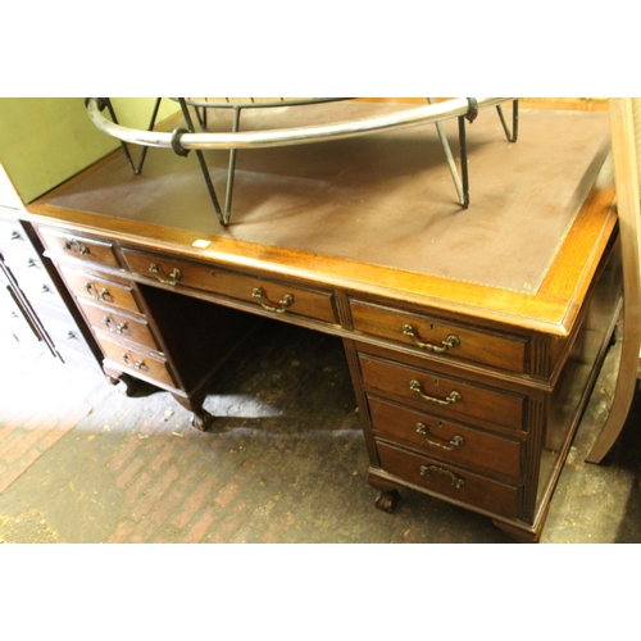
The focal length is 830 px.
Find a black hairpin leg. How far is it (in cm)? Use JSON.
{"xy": [200, 160], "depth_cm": 205.0}
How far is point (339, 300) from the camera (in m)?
1.925
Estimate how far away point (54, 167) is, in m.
2.580
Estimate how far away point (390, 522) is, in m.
2.376
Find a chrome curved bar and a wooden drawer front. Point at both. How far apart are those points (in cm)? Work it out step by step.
Chrome curved bar: at (291, 132), depth: about 184.5 cm
Wooden drawer front: at (233, 285), depth: about 212.3 cm
Gap in the image plane: about 36.3 cm
Depth gap = 212.3 - 184.5 = 27.8 cm
Straight-line distance = sqrt(gap in the image plane^2 + depth gap^2) = sqrt(36.3^2 + 27.8^2) = 45.7 cm
